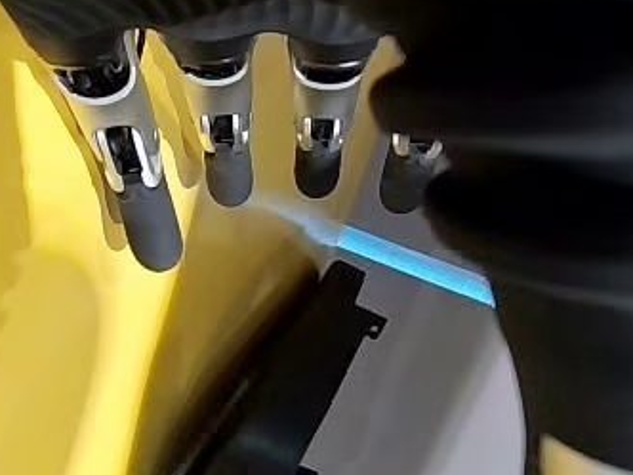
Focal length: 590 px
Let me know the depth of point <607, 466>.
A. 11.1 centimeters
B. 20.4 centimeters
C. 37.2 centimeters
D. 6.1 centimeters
D
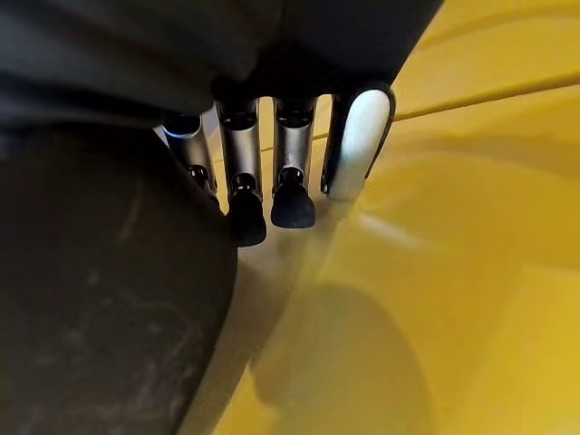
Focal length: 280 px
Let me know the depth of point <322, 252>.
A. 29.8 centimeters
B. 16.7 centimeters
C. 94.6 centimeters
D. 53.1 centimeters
B
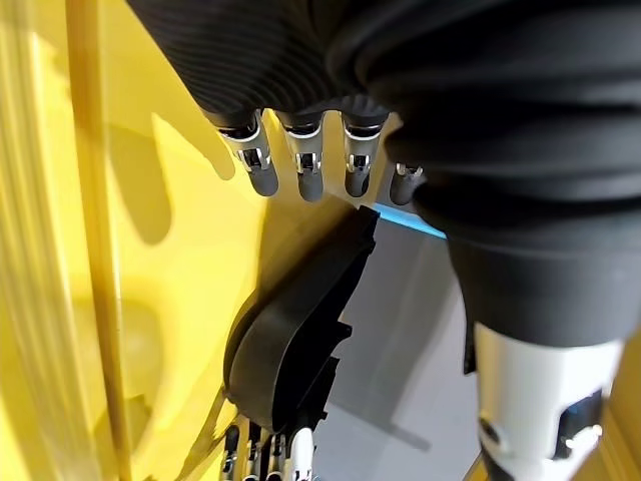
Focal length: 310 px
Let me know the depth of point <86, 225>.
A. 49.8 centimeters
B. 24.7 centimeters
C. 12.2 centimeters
C
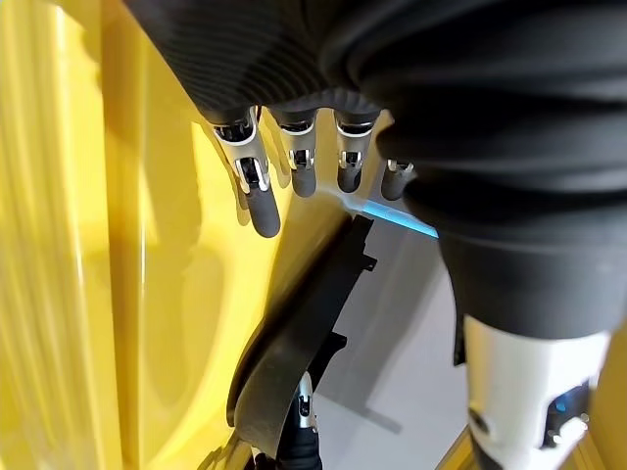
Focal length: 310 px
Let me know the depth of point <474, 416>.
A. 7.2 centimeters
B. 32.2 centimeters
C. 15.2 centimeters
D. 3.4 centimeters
A
